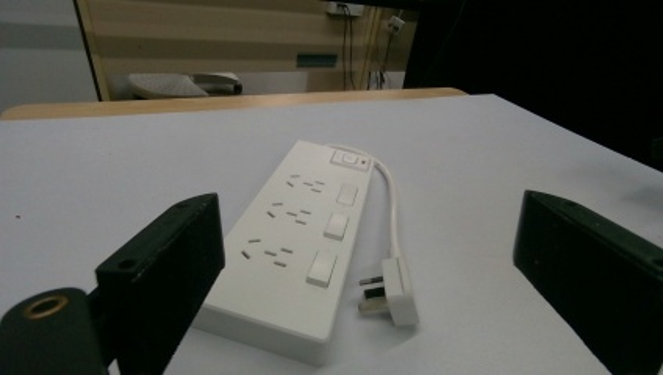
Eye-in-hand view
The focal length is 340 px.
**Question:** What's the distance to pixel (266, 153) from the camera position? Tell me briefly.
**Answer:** Somewhere near 378 millimeters.

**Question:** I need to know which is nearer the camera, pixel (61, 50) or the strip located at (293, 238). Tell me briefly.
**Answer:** The strip located at (293, 238) is closer to the camera.

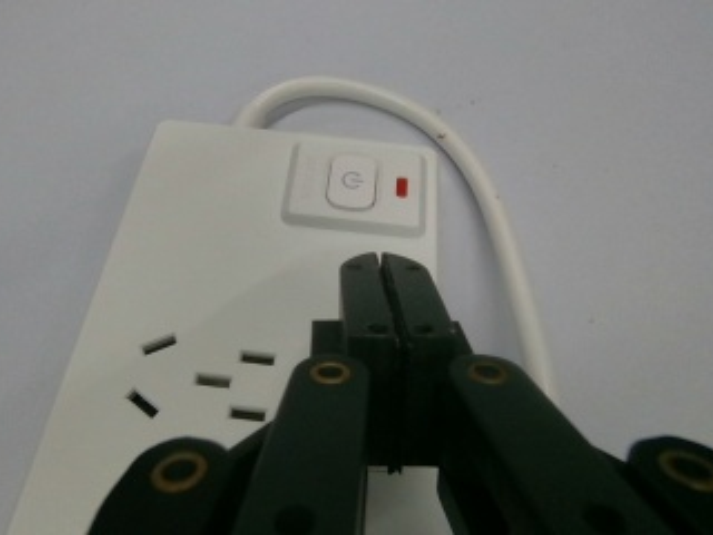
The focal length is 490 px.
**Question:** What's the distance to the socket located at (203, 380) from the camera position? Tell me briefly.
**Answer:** Somewhere near 107 millimeters.

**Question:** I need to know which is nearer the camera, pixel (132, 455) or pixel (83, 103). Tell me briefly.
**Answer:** Pixel (132, 455) is closer to the camera.

